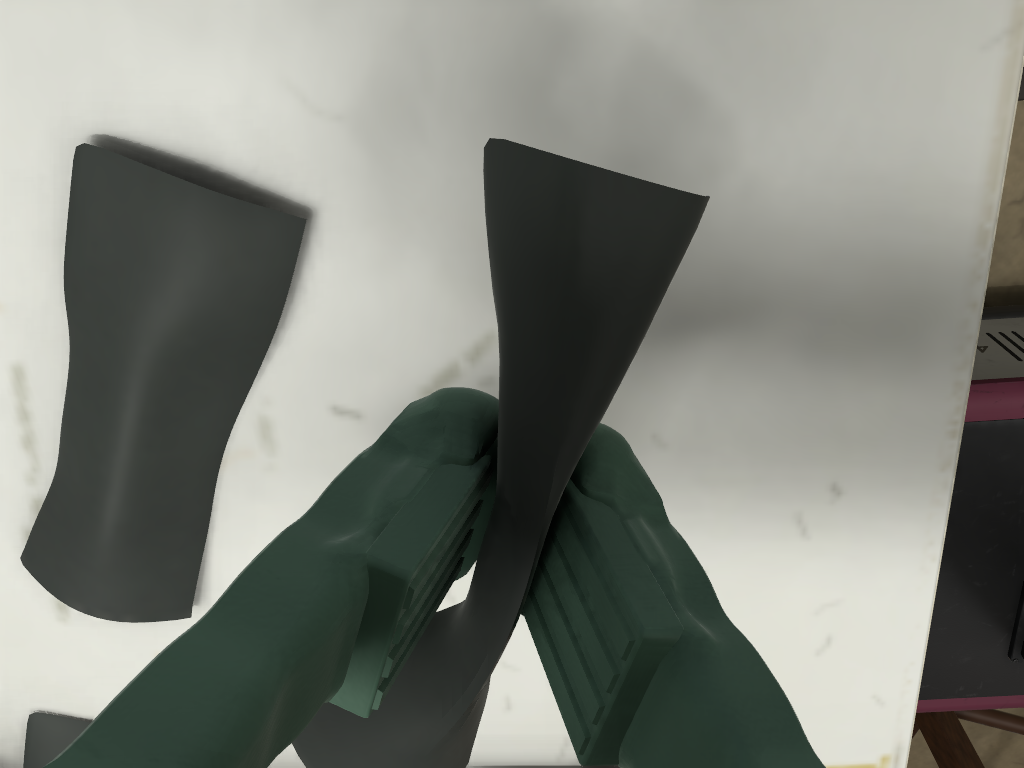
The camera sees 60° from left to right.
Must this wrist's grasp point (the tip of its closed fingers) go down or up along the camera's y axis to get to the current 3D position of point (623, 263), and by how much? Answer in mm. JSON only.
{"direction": "up", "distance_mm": 29}

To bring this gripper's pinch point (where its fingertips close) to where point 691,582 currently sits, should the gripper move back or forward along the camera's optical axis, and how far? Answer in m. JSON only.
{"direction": "back", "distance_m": 0.026}

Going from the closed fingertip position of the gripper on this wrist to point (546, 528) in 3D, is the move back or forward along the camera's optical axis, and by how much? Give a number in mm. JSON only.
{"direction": "back", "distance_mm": 25}

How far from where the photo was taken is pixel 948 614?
871 mm

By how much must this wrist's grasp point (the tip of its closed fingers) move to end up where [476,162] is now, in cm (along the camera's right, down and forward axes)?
(-0.6, -5.9, 4.2)

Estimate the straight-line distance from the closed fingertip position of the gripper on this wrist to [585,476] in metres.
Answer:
0.020

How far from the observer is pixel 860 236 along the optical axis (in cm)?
18.3

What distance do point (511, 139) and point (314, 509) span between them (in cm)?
9.9

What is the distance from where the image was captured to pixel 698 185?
0.587 feet

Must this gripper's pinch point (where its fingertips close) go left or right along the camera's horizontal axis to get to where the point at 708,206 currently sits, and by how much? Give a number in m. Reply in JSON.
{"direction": "right", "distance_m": 0.041}

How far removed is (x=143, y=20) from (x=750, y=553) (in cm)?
17.5

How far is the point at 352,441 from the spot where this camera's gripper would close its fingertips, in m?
0.079

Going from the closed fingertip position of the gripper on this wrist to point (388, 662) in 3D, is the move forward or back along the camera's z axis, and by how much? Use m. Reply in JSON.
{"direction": "back", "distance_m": 0.037}

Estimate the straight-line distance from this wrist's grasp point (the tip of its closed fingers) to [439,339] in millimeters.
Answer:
66

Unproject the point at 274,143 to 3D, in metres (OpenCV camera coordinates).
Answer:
(-0.047, -0.047, 0.176)

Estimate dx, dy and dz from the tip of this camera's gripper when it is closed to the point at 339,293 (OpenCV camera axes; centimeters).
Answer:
(-3.6, -3.4, 5.5)

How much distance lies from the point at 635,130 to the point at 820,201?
41 millimetres

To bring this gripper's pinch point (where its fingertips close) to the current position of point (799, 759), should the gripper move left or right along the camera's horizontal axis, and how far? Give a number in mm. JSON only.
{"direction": "right", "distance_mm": 29}

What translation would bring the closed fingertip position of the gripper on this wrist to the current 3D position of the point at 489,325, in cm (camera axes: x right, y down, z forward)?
(-0.4, -2.8, 5.8)

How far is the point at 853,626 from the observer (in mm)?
228
